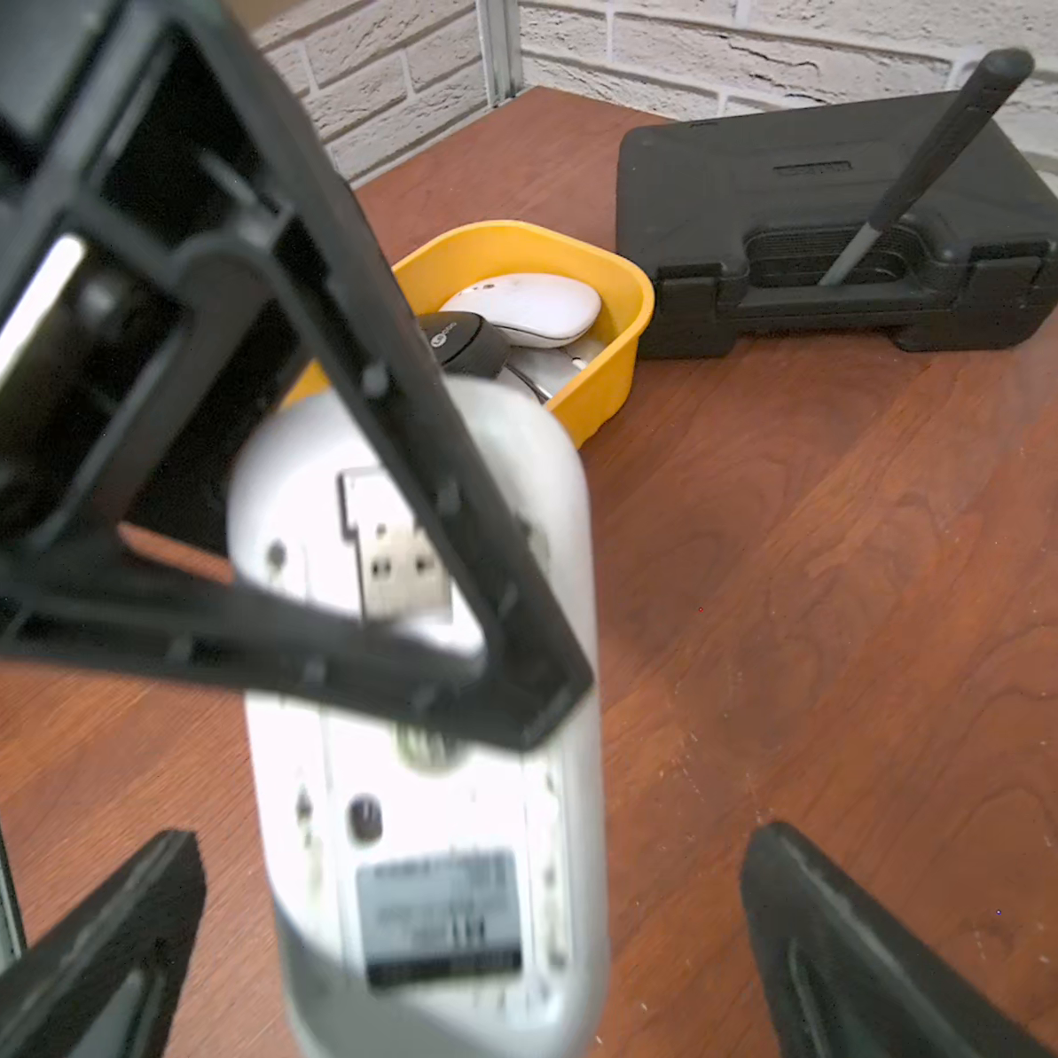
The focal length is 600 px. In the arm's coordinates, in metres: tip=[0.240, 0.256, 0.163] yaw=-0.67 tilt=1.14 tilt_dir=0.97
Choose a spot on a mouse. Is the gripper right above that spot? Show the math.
Mouse: at (437, 829)
Spot straight below the gripper: (480, 864)
Offset right in the image ~ -0.003 m
Offset up in the image ~ 0.001 m
Image right, in the arm's axes = (cos(yaw), sin(yaw)) = (cos(-0.67), sin(-0.67)) = (0.784, -0.621)
Image up, in the arm's axes = (-sin(yaw), cos(yaw)) = (0.621, 0.784)
Move = offset right * image right + offset up * image up = -0.003 * (0.784, -0.621) + 0.001 * (0.621, 0.784) = (-0.002, 0.003) m
New position = tip + move = (0.240, 0.256) + (-0.002, 0.003) = (0.238, 0.259) m
Length of the move = sqrt((-0.002)**2 + 0.003**2) = 0.004 m
Lined up (within 0.02 m)? 0.004 < 0.02, so yes
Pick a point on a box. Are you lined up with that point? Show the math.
Box: at (612, 367)
Spot straight below the gripper: (480, 864)
Offset right in the image ~ 0.054 m
Offset up in the image ~ 0.239 m
Image right, in the arm's axes = (cos(yaw), sin(yaw)) = (cos(-0.67), sin(-0.67)) = (0.784, -0.621)
Image up, in the arm's axes = (-sin(yaw), cos(yaw)) = (0.621, 0.784)
Move = offset right * image right + offset up * image up = 0.054 * (0.784, -0.621) + 0.239 * (0.621, 0.784) = (0.191, 0.154) m
New position = tip + move = (0.240, 0.256) + (0.191, 0.154) = (0.431, 0.410) m
Length of the move = sqrt(0.191**2 + 0.154**2) = 0.245 m
Lined up (within 0.02 m)? 0.245 >= 0.02, so no
